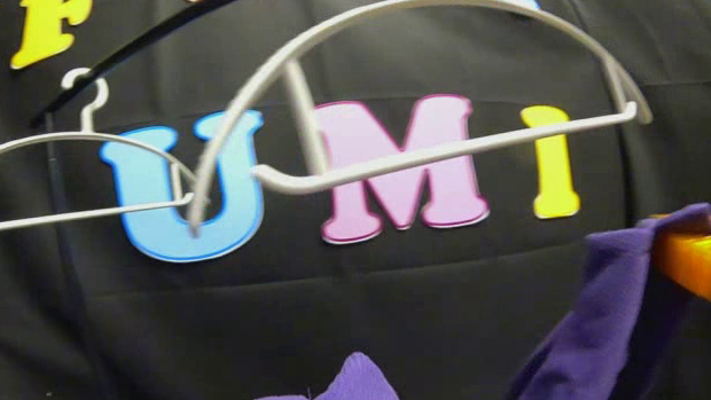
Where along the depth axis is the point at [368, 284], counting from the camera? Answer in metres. Around 0.682 m.
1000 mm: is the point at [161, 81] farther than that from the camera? Nope.
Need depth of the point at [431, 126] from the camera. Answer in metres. Around 0.724 m.
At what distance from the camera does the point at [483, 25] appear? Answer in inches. Around 30.7 in.
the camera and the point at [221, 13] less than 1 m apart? Yep.
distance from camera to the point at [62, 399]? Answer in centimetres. Around 54.6 cm.
